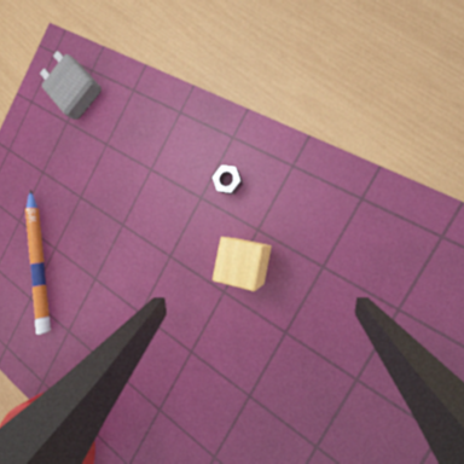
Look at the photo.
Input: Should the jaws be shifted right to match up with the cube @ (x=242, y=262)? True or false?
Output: false
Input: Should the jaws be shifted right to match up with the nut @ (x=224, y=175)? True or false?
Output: false
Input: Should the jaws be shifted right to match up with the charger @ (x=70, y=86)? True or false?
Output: false
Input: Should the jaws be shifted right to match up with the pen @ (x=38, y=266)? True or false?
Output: false
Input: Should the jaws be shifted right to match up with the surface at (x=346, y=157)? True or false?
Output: true
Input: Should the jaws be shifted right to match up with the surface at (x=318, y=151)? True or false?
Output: true
